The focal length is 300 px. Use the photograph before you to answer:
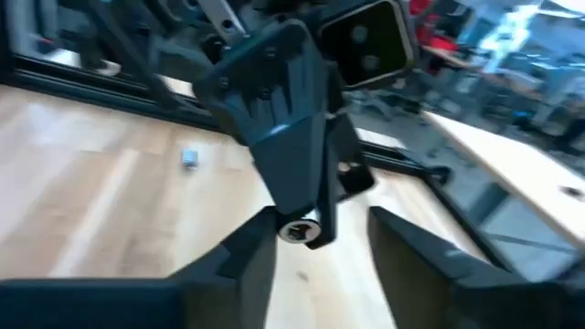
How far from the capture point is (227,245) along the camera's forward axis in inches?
2.88

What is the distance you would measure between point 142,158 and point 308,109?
0.325m

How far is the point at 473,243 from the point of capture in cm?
47.9

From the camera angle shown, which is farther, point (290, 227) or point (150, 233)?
point (150, 233)

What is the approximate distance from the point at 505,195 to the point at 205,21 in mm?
1497

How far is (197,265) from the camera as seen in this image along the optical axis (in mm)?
63

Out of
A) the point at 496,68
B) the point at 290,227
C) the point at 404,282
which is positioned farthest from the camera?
the point at 496,68

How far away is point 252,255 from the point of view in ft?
0.225

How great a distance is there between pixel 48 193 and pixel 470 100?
3.688 m

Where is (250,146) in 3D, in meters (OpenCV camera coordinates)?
(-0.017, -0.008, 0.116)

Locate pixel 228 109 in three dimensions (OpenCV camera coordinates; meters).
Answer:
(-0.028, -0.025, 0.128)

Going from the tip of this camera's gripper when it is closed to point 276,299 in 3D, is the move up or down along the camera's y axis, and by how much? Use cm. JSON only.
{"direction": "down", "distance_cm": 10.6}

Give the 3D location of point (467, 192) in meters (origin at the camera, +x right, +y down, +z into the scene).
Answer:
(1.631, 0.244, 2.758)

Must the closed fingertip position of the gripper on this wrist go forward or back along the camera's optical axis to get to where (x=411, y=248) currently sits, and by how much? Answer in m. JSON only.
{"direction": "back", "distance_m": 0.037}

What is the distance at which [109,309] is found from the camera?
36 millimetres

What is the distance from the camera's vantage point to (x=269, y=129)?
118 mm

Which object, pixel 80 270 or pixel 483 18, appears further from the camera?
pixel 483 18

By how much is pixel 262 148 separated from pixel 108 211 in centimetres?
25.2

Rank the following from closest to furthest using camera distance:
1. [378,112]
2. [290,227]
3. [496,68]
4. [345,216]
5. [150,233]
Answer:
[290,227], [150,233], [345,216], [496,68], [378,112]

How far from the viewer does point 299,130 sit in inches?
4.39

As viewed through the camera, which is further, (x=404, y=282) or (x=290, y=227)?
(x=290, y=227)

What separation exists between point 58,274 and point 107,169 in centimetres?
14.0

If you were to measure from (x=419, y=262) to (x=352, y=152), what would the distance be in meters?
0.103

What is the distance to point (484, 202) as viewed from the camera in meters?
1.321

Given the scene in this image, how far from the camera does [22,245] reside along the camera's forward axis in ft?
0.774

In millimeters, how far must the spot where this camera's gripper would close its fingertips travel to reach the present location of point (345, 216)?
324

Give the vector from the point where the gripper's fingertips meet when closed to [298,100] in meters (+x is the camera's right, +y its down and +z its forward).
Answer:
(-0.009, -0.045, 0.008)
